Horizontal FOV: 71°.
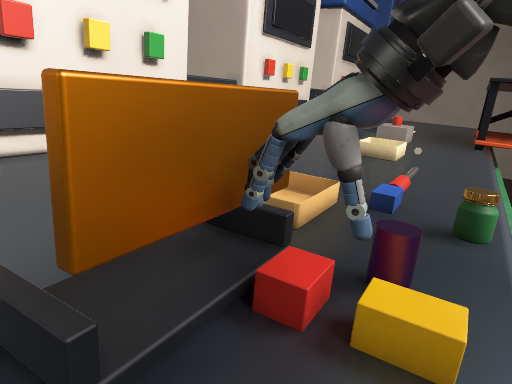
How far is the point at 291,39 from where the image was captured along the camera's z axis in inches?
80.15

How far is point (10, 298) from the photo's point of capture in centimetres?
25.6

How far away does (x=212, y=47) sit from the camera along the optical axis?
1.814 metres

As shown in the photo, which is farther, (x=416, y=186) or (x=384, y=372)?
(x=416, y=186)

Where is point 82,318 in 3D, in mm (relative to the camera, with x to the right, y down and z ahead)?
(-117, 86, 242)

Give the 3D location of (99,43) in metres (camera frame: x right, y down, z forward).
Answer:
(-0.453, -0.430, 1.034)

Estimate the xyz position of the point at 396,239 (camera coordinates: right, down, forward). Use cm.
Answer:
(16.6, 5.6, 42.2)

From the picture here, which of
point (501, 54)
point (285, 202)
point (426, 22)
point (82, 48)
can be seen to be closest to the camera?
point (426, 22)

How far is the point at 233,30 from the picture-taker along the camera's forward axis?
68.20 inches

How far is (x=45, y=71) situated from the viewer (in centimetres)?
19.2

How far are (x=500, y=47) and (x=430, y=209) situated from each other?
16.138 ft

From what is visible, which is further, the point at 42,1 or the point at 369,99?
the point at 42,1

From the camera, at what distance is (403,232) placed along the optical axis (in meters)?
0.430

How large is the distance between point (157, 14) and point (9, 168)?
2.362 ft

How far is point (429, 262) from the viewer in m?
0.542

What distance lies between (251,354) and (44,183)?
0.643 m

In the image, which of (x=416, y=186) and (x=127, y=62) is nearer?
(x=416, y=186)

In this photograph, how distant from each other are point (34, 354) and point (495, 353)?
40.7 cm

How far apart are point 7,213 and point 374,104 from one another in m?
0.606

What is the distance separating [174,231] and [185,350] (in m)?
0.115

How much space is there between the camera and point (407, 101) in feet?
0.775

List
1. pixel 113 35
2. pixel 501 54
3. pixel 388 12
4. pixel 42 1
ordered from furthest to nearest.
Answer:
pixel 501 54, pixel 388 12, pixel 113 35, pixel 42 1

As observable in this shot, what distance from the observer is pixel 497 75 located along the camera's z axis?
179.72 inches
